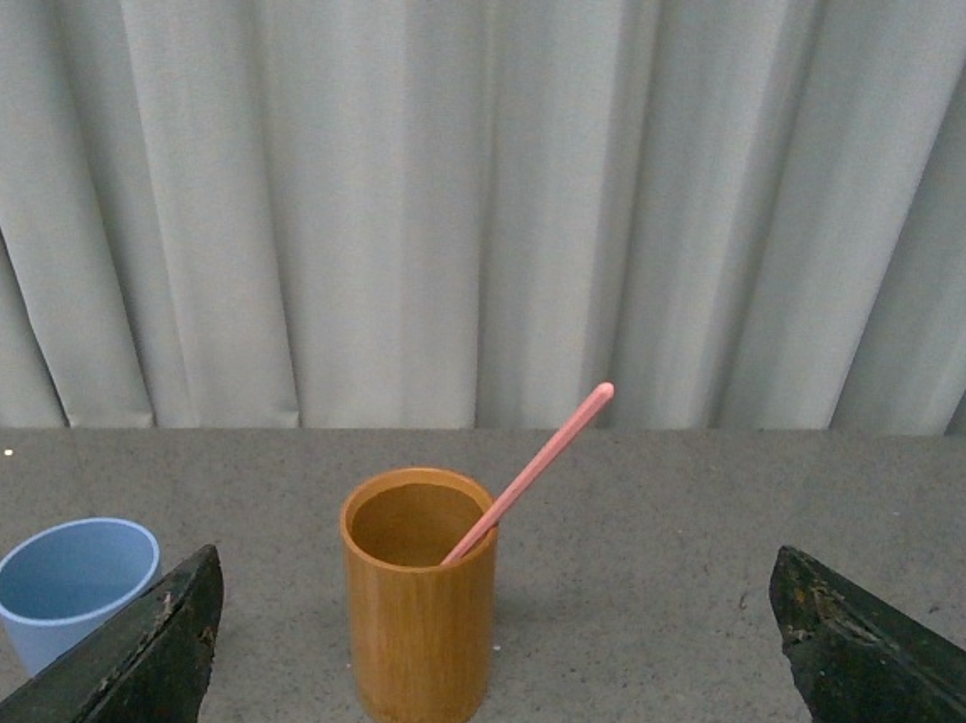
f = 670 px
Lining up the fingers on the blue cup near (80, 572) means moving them 20.3 cm to the left and 19.5 cm down.
